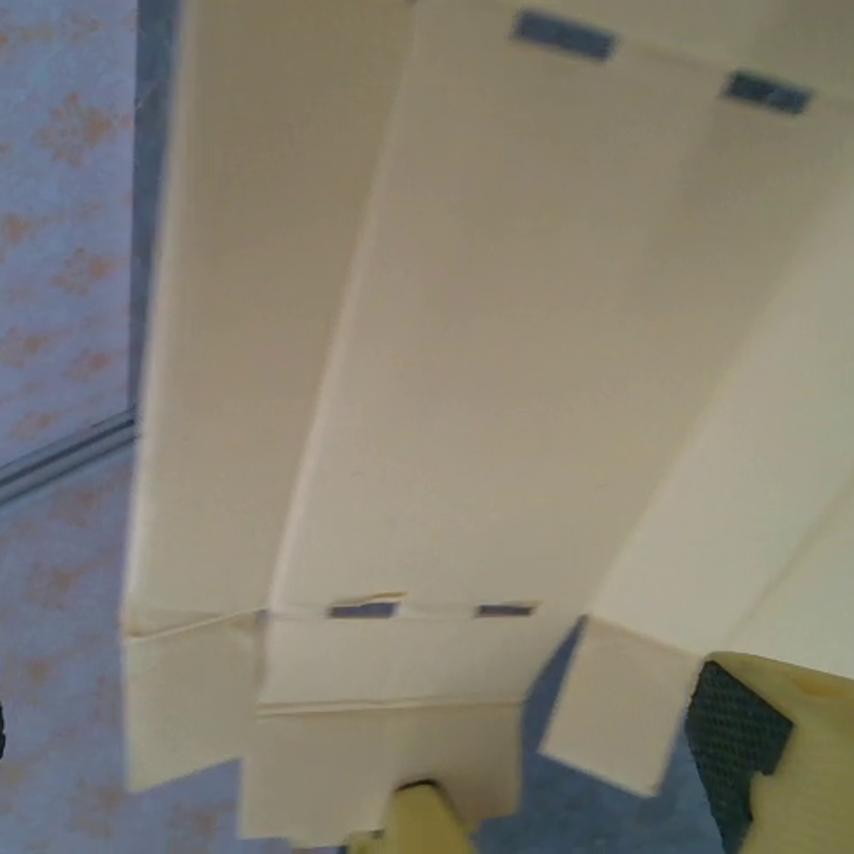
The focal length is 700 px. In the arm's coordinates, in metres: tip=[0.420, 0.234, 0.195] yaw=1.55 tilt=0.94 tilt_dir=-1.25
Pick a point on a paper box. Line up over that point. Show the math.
Paper box: pixel (475, 356)
Going straight down, the gripper lands at: (822, 325)
Offset right in the image ≈ -0.042 m
Offset up in the image ≈ -0.002 m
Image right, in the arm's axes = (cos(yaw), sin(yaw)) = (cos(1.55), sin(1.55)) = (0.021, 1.000)
Image up, in the arm's axes = (-sin(yaw), cos(yaw)) = (-1.000, 0.021)
Move = offset right × image right + offset up × image up = -0.042 × (0.021, 1.000) + (-0.002) × (-1.000, 0.021) = (0.001, -0.042) m
Goal = tip + move = (0.420, 0.234) + (0.001, -0.042) = (0.421, 0.192) m
Length of the move = √(0.001² + (-0.042)²) = 0.042 m
Lined up already (within 0.02 m)? 0.042 ≥ 0.02, so no
